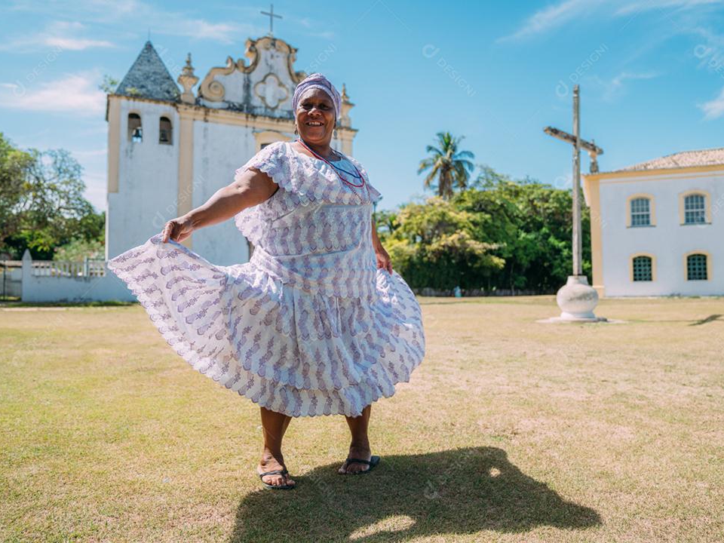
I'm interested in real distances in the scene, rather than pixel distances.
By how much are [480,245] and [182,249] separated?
26584mm

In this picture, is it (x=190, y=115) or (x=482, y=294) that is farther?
(x=482, y=294)

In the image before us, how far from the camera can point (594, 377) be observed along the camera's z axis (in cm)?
466

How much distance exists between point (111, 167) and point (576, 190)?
16.1 metres

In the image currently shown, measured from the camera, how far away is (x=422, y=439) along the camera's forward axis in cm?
302

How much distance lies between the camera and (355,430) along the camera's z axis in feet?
8.50

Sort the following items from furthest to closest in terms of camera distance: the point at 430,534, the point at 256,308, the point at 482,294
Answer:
the point at 482,294, the point at 256,308, the point at 430,534

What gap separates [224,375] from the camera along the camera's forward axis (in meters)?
2.34

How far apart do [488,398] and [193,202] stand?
18180 millimetres

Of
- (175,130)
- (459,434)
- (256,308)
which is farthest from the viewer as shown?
(175,130)

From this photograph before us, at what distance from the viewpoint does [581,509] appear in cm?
204

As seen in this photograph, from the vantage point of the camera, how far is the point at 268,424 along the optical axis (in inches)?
95.9

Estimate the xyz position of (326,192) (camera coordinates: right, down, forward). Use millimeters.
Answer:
(-159, -359, 2376)

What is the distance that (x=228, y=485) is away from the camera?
235cm

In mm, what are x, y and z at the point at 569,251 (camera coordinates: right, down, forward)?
(12401, -1193, 30740)

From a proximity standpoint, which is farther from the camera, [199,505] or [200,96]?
[200,96]

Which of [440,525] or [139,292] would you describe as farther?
[139,292]

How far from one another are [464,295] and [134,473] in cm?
2854

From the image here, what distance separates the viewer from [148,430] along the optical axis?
10.3 ft

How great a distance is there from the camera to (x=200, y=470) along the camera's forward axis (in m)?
2.52

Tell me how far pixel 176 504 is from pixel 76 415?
67.2 inches

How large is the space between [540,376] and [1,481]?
4.00m

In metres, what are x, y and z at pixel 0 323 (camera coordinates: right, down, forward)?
(-7.05, 1.01, 10.40)
